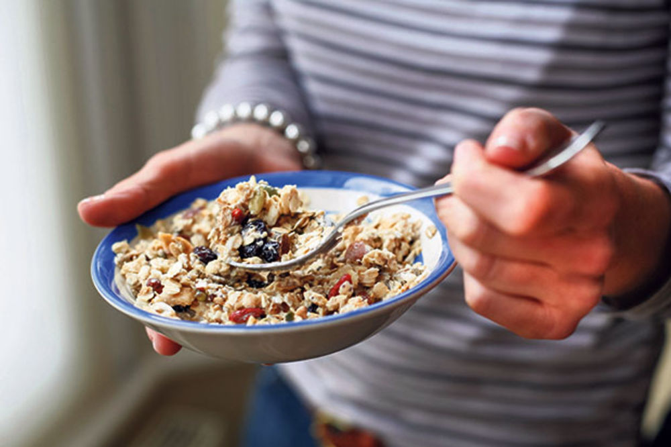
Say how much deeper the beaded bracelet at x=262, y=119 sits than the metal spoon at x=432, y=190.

20.7 cm farther.

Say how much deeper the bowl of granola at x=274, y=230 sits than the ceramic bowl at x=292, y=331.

7.3 cm farther.

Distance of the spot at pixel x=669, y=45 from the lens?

Depth: 55.8 cm.

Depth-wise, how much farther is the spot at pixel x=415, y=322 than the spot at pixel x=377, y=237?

The spot at pixel x=415, y=322 is farther by 13.1 cm.

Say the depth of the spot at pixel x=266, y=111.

Looks like 61.9 cm.

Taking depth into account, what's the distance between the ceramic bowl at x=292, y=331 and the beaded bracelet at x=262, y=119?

Around 24.1 cm, point to point.

